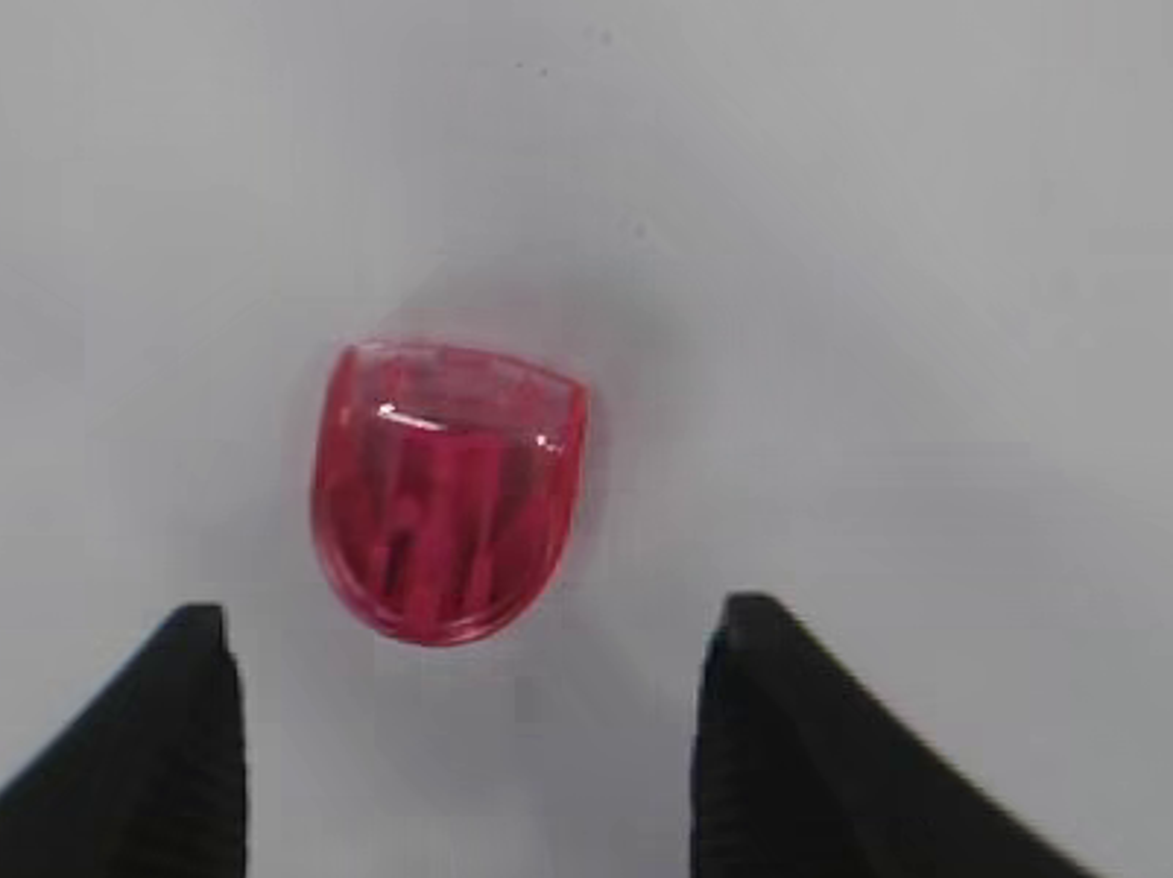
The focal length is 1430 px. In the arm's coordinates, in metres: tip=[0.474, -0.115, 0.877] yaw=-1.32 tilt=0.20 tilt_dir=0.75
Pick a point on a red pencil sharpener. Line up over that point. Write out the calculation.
Red pencil sharpener: pixel (446, 493)
Where the gripper would land: (503, 379)
Gap right in the picture ≈ -0.008 m
Gap up in the picture ≈ -0.015 m
Picture right, in the arm's axes = (cos(yaw), sin(yaw)) = (cos(-1.32), sin(-1.32)) = (0.248, -0.969)
Picture up, in the arm's axes = (-sin(yaw), cos(yaw)) = (0.969, 0.248)
Move = gap right × picture right + gap up × picture up = -0.008 × (0.248, -0.969) + (-0.015) × (0.969, 0.248) = (-0.017, 0.004) m
Target = tip + move = (0.474, -0.115) + (-0.017, 0.004) = (0.457, -0.111) m
Distance to move = √((-0.017)² + 0.004²) = 0.017 m
Already lined up (within 0.02 m)? 0.017 < 0.02, so yes
